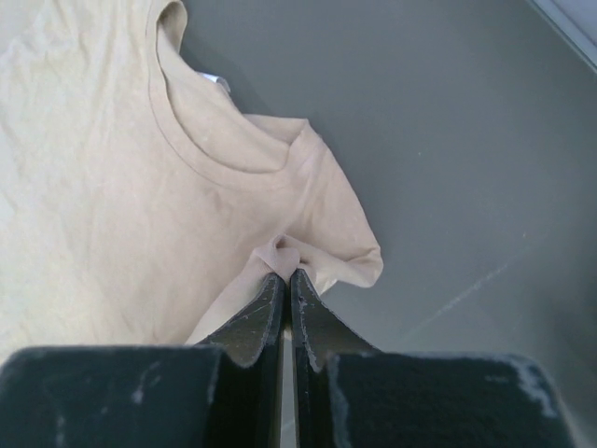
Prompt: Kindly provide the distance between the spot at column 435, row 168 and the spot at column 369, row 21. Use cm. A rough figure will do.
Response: Approximately 13 cm.

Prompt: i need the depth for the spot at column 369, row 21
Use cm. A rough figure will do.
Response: Estimated at 29 cm.

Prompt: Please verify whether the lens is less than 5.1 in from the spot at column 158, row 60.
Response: Nope

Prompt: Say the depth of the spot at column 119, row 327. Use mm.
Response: It's about 317 mm away.

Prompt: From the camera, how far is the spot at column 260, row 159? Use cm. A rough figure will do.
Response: About 30 cm from the camera.

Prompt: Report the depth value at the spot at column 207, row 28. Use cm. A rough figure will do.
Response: 31 cm or so.

